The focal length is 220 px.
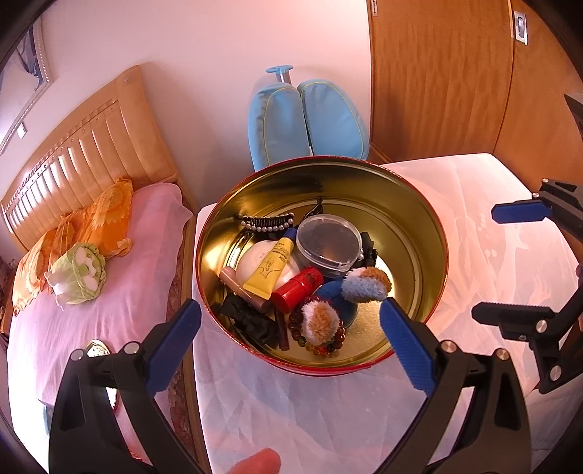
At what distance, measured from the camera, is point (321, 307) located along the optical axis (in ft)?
0.548

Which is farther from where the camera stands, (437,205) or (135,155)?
(135,155)

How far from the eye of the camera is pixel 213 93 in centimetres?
80.0

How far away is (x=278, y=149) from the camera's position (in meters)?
0.691

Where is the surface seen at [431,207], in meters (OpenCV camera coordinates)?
(0.154, -0.035, 0.208)

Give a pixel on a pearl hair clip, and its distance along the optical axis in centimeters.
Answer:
[268, 222], 30.5 centimeters

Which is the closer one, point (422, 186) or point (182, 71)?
point (422, 186)

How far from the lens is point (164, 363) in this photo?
69mm

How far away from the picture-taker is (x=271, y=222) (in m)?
0.304

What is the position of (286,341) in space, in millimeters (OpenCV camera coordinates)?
(-3, 112, 227)

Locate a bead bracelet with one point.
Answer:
(321, 349)

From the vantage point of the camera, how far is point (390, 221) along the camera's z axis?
306mm

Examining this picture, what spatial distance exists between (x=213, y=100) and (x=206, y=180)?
17.73 inches

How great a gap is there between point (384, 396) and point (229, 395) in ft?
0.536

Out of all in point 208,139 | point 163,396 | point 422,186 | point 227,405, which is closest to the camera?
point 227,405

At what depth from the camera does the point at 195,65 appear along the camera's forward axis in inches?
26.42

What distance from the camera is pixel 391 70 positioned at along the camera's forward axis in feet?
2.338

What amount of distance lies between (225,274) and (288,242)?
0.088 meters

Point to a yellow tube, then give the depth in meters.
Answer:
[270, 270], 0.222 meters

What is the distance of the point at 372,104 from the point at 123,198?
4.303 ft

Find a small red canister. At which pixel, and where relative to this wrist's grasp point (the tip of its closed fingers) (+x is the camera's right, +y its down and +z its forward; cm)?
(297,290), offset (0.7, 1.3, 7.7)

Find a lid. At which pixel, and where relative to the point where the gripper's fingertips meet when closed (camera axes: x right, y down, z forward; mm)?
(328, 243), offset (43, -31, 115)
